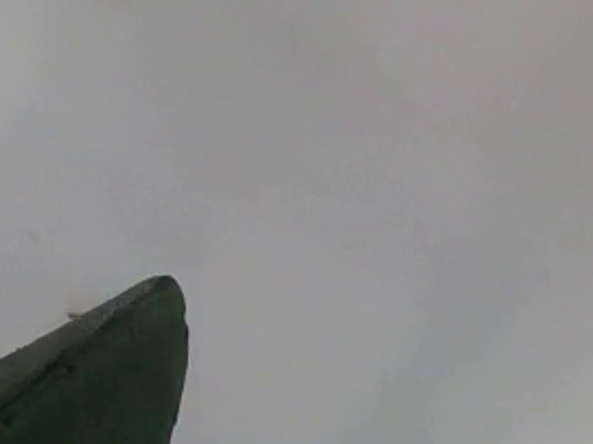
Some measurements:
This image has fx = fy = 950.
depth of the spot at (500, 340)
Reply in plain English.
About 0.295 metres from the camera.
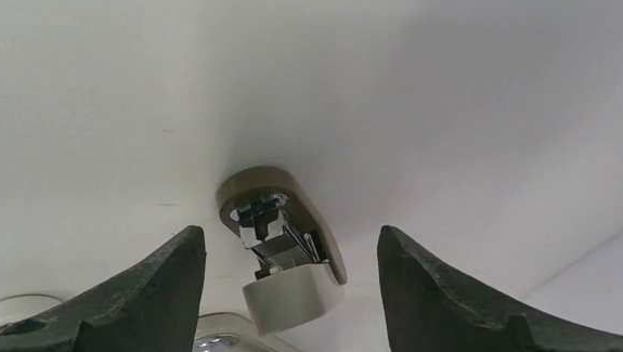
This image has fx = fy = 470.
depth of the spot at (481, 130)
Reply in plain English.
About 0.167 metres from the camera.
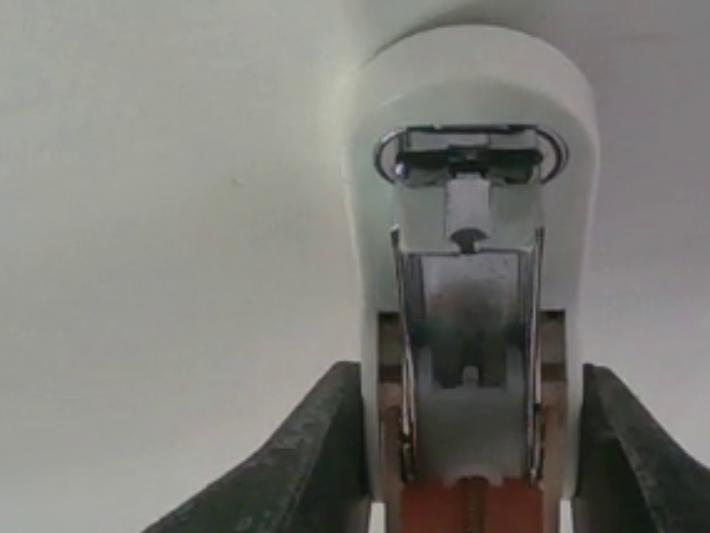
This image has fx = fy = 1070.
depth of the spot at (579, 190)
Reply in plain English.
About 0.110 metres from the camera.
